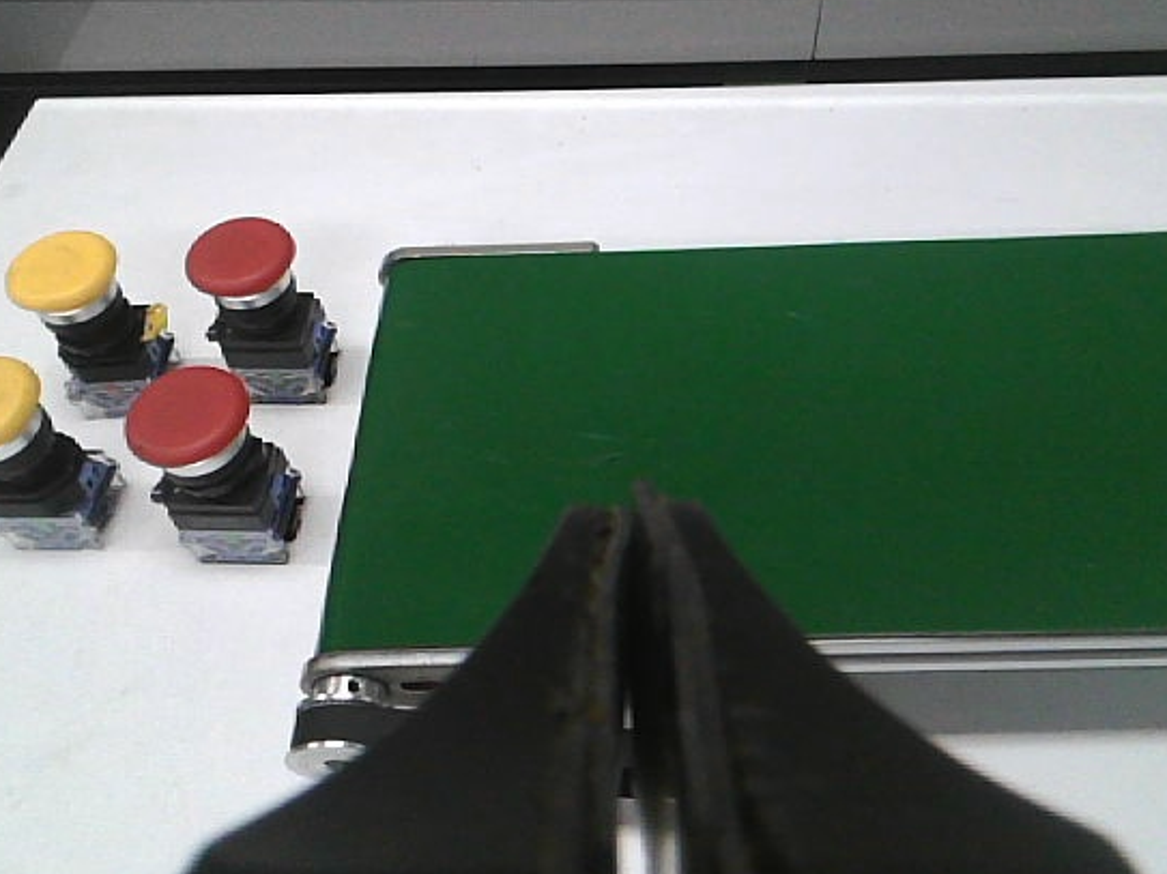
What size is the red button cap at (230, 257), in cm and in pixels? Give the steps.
Actual size ≈ 3.7 cm
Opposite edges: (188, 257), (293, 257)
Size in pixels = 293 - 188 = 105 px
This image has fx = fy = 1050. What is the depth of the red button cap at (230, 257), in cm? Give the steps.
Depth = focal length × actual size / size in pixels = 1050 × 3.7 / 105 = 37.0 cm
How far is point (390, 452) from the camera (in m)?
0.33
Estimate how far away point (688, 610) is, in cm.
8.8
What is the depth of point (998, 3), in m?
0.52
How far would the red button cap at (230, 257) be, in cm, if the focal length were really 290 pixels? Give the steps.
Depth = focal length × actual size / size in pixels = 290 × 3.7 / 105 = 10.2 cm
